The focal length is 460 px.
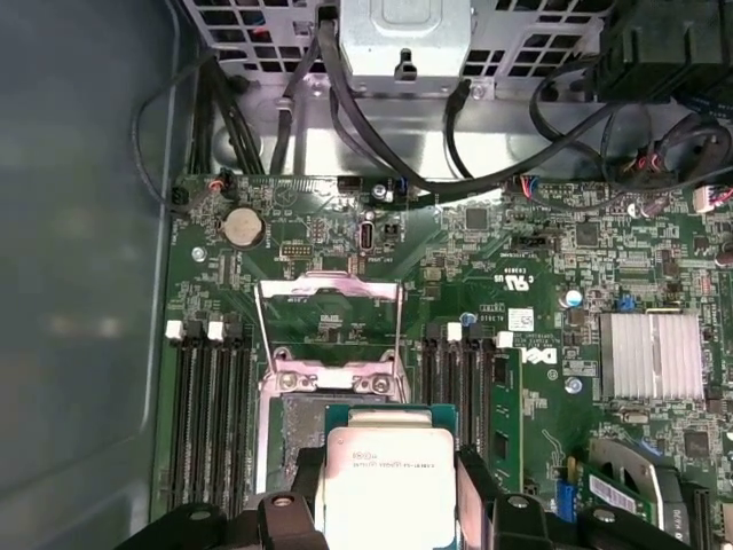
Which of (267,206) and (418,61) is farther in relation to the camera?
(267,206)

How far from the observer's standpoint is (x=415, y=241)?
0.787 feet

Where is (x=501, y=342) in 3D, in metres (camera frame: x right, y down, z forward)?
(0.064, 0.029, 0.213)

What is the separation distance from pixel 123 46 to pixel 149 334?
133 mm

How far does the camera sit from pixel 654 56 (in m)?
0.171

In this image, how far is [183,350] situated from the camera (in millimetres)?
229

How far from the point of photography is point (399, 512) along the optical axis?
146mm

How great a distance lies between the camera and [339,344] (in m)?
0.233

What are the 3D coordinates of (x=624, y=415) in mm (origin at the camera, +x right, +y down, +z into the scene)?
(131, 68, 227)

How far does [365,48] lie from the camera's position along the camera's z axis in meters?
0.165

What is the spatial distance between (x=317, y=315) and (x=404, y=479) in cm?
10.6

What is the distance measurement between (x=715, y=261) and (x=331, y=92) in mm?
223

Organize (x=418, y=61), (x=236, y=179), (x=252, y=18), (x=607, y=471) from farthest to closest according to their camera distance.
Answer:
(x=236, y=179), (x=252, y=18), (x=607, y=471), (x=418, y=61)

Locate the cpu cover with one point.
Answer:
[309, 285]

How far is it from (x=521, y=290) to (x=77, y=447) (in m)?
0.210

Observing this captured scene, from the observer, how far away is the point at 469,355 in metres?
0.226

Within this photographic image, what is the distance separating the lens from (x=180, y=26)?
0.249m
